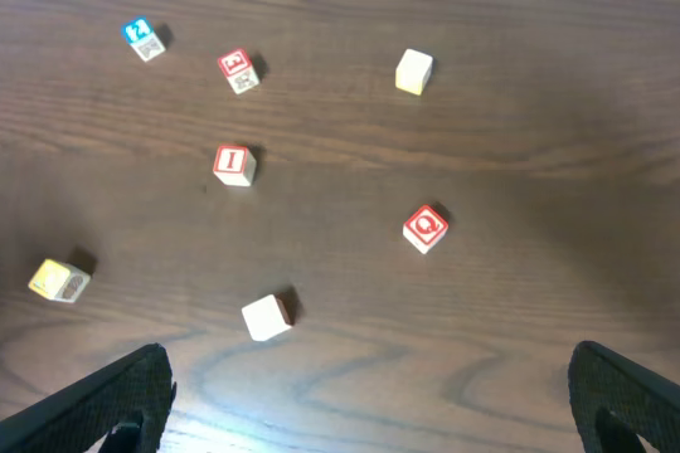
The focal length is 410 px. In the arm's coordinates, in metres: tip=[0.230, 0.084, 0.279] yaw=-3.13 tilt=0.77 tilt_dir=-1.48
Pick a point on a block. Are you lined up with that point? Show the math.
Block: at (425, 227)
Spot straight below the gripper: (387, 369)
Error right in the picture ≈ 0.035 m
Error up in the picture ≈ 0.124 m
Picture right, in the arm's axes = (cos(yaw), sin(yaw)) = (cos(-3.13), sin(-3.13)) = (-1.000, -0.012)
Picture up, in the arm's axes = (-sin(yaw), cos(yaw)) = (0.012, -1.000)
Move = error right * picture right + error up * picture up = 0.035 * (-1.000, -0.012) + 0.124 * (0.012, -1.000) = (-0.034, -0.124) m
Goal = tip + move = (0.230, 0.084) + (-0.034, -0.124) = (0.196, -0.040) m
Length of the move = sqrt((-0.034)^2 + (-0.124)^2) = 0.129 m
Lined up (within 0.02 m)? 0.129 >= 0.02, so no
